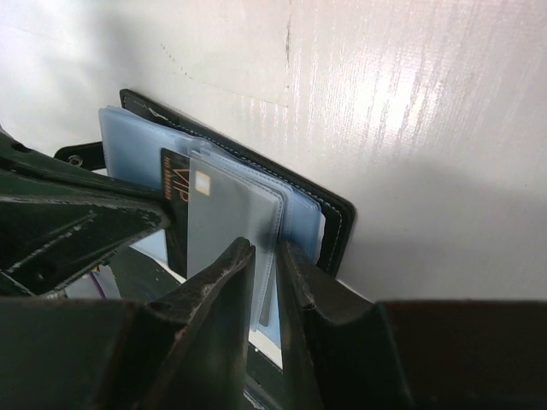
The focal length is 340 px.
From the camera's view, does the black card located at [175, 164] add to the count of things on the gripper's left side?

yes

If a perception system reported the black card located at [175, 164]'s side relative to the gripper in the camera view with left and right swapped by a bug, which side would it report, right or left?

right

